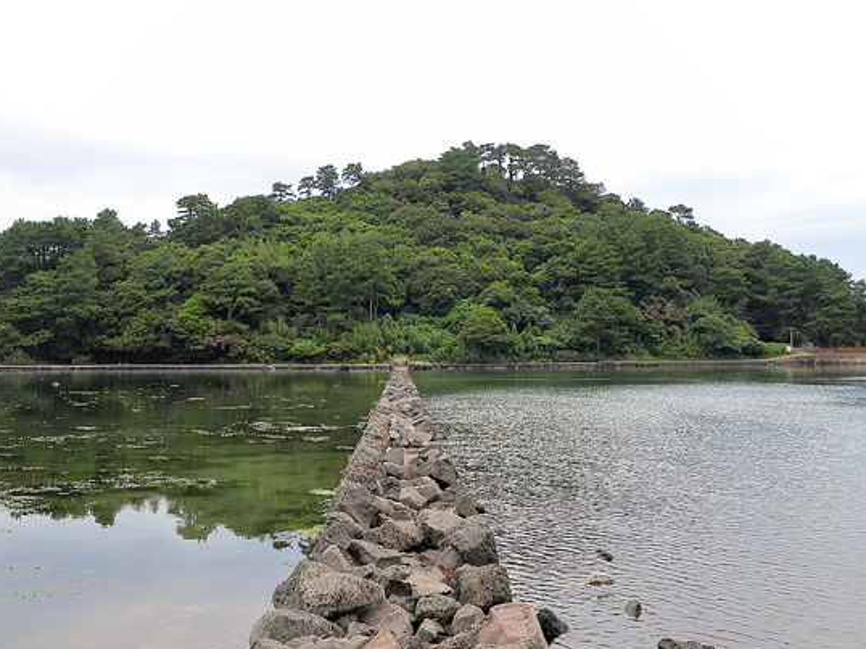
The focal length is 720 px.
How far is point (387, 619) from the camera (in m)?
4.80
